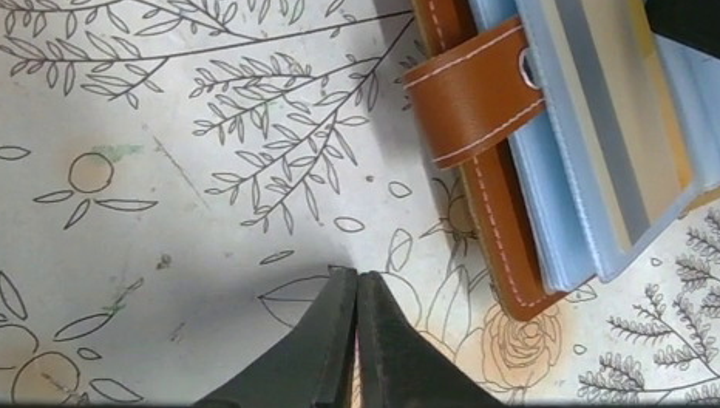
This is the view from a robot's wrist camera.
Q1. Next: depth of the spot at [714, 214] minus depth of the spot at [419, 59]. (in centimeters) No need to be exact.
A1. Around 4 cm.

Q2. Next: depth of the spot at [431, 288] minus depth of the spot at [88, 229]. (in centimeters) No need to be exact.
A2. Around 3 cm.

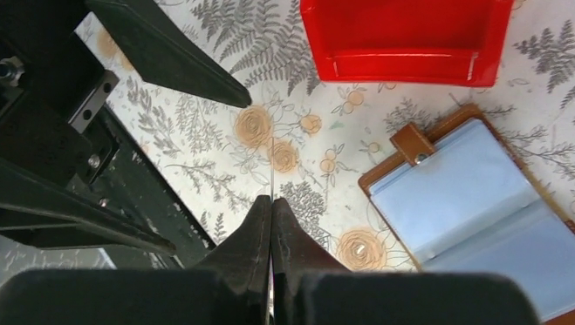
Q3. Next: depth of the spot at [248, 34] minus depth of the spot at [148, 3]. (in centimeters) No need to be exact.
A3. Around 17 cm.

Q4. Next: depth of the spot at [265, 2] minus depth of the spot at [479, 290]. (in centimeters) No need to be exact.
A4. Around 30 cm.

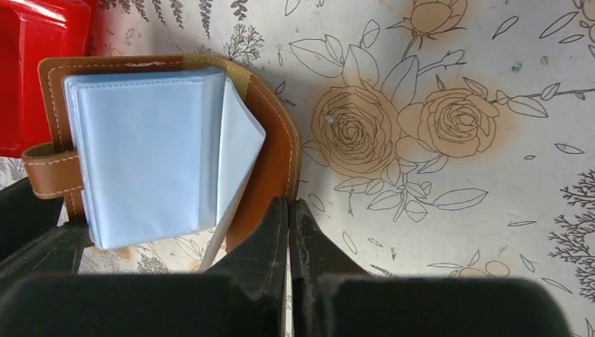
Q5. Next: depth of the spot at [226, 85] minus depth of the spot at [502, 38]. (in centimeters) No need to be exact.
A5. Around 5 cm.

Q6. Next: depth of the spot at [321, 92] minus depth of the spot at [556, 110]. (in centimeters) No need to be exact.
A6. Around 4 cm.

